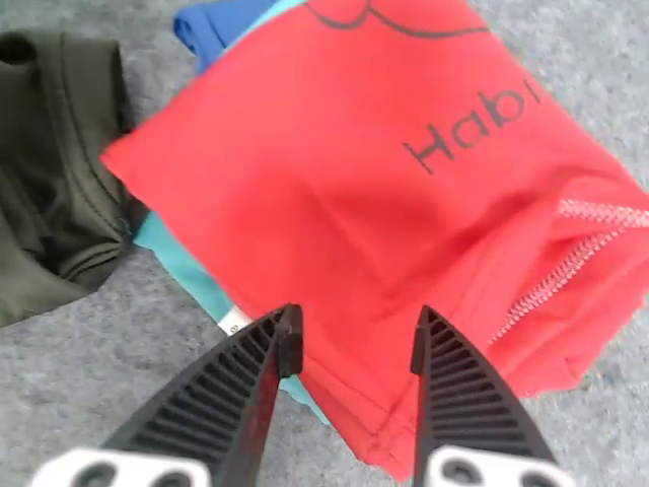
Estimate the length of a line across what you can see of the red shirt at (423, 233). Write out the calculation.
Real size ≈ 17.8 cm
Edge pixels: (250, 31), (557, 389)
Apparent size = √((557 - 250)² + (389 - 31)²) = 472 px
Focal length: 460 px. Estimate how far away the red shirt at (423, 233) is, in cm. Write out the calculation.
Distance = focal length × real size / apparent size = 460 × 17.8 / 472 = 17.3 cm
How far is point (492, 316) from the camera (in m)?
0.169
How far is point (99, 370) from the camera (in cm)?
20.3
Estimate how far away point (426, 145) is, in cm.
17.4
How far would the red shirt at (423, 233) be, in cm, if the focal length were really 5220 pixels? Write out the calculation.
Distance = focal length × real size / apparent size = 5220 × 17.8 / 472 = 196.9 cm
